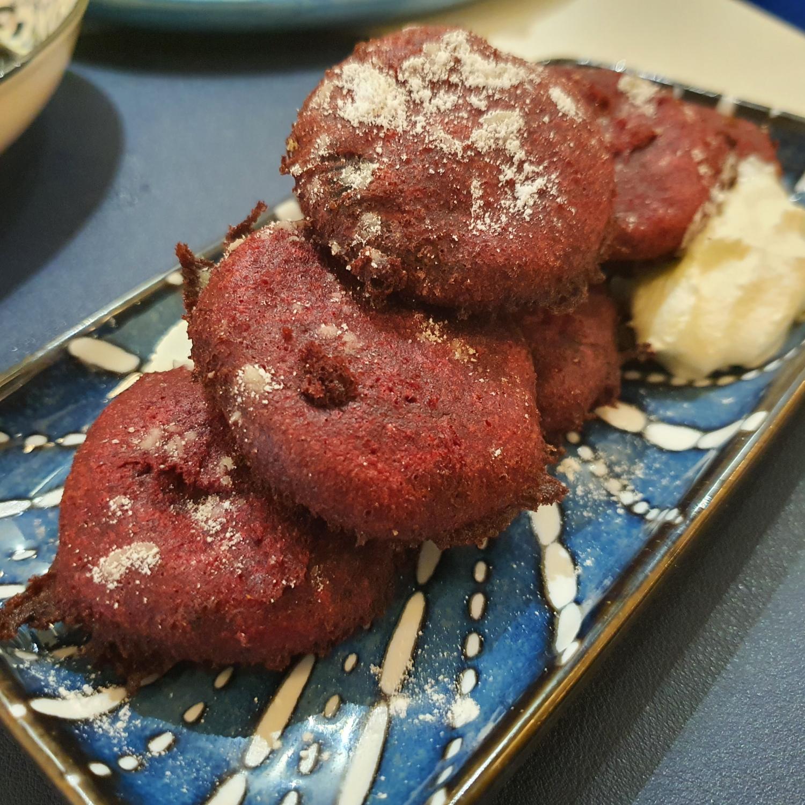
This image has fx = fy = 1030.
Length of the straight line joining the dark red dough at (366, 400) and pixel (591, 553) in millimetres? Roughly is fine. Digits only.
50
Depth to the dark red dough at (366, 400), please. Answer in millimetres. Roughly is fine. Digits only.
153
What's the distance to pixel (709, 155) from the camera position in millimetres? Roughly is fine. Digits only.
207
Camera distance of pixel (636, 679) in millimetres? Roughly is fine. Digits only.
166
